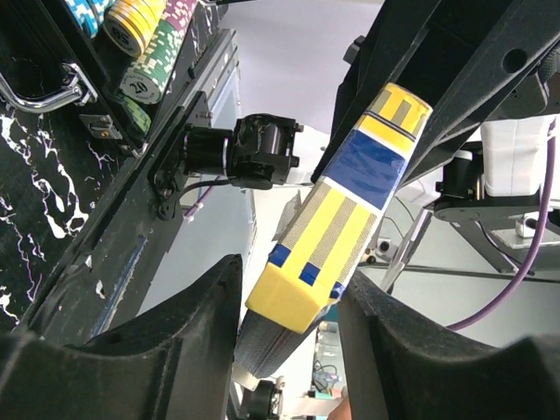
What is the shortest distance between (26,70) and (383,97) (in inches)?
9.48

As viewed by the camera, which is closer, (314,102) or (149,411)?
(149,411)

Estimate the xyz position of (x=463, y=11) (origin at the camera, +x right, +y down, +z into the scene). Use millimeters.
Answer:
(78, -84, 167)

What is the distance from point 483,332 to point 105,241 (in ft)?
10.474

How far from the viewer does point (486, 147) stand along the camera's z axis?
395 millimetres

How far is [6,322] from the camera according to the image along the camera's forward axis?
266 mm

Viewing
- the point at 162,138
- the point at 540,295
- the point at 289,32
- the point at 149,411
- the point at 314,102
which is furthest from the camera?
the point at 540,295

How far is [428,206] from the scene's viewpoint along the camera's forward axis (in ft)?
1.729

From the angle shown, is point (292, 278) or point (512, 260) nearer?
point (292, 278)

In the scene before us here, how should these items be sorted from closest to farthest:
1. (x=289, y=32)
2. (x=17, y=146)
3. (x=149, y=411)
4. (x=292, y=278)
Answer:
(x=149, y=411) < (x=292, y=278) < (x=17, y=146) < (x=289, y=32)

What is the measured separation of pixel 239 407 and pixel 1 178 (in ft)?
3.062

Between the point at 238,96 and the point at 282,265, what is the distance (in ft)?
2.464

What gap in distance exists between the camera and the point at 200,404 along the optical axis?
8.5cm

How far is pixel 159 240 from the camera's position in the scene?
492 millimetres

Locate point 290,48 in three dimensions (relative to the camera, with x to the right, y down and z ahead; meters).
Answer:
(0.020, -0.291, 0.726)

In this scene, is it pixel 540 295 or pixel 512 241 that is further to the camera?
pixel 540 295

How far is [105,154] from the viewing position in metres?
0.363

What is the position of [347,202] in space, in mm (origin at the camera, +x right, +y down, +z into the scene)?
(18, -2, 110)

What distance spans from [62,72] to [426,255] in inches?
132.39

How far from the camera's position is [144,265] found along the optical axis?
0.456m

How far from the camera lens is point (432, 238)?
336.8 cm

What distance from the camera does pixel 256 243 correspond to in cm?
112.8

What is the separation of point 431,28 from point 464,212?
0.384 metres
